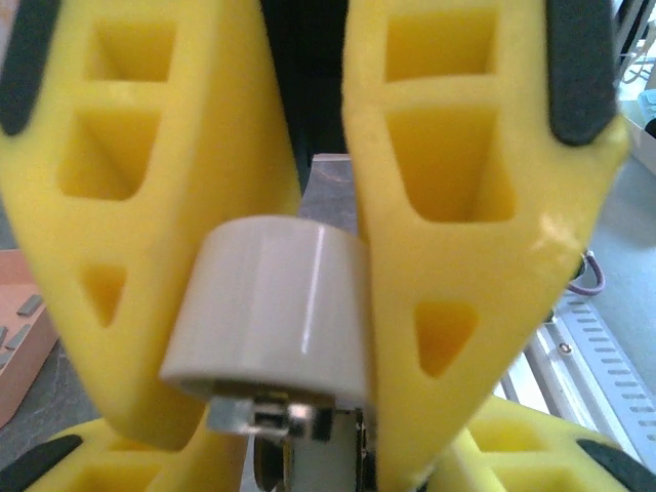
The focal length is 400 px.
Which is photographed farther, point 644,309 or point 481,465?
point 644,309

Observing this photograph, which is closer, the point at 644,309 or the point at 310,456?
the point at 310,456

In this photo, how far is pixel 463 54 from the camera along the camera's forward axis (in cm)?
4.2

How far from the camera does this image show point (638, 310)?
1.271 feet

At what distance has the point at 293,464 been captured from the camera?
7.8 cm

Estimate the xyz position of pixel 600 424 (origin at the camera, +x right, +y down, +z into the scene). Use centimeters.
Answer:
(21.2, 13.6, 30.5)

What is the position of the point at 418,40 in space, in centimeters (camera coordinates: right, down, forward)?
(1.0, -2.2, 4.2)

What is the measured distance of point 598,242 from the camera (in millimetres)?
464

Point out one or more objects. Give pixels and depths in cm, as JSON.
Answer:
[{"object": "staples", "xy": [29, 303], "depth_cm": 41.1}]

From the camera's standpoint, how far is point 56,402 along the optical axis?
0.33m

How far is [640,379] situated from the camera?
0.33 metres

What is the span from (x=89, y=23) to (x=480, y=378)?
0.06 meters

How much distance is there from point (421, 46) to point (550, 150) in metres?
0.02

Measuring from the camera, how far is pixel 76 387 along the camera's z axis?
1.123 ft

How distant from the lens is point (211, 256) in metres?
0.04

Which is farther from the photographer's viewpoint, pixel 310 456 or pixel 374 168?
pixel 310 456

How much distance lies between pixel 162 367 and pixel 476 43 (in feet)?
0.15

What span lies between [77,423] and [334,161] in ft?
1.54
